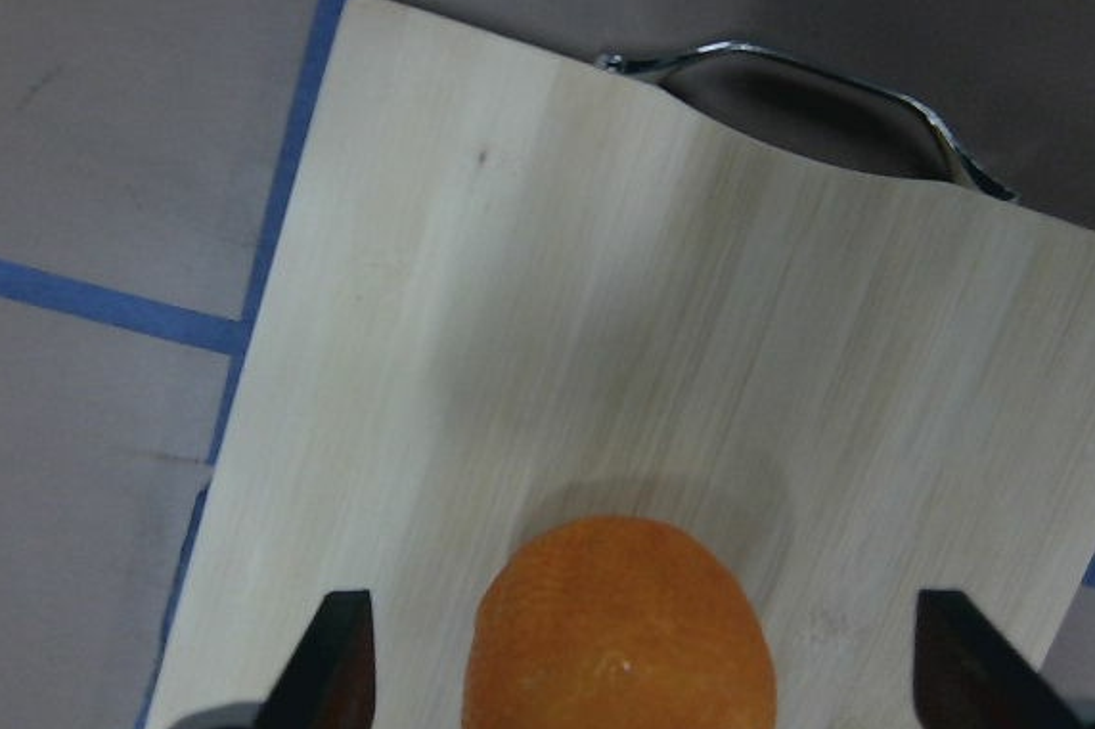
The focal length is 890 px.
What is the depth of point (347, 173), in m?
0.225
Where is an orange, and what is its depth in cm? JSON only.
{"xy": [621, 638], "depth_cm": 18.4}
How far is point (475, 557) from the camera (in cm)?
24.4
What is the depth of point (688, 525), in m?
0.244
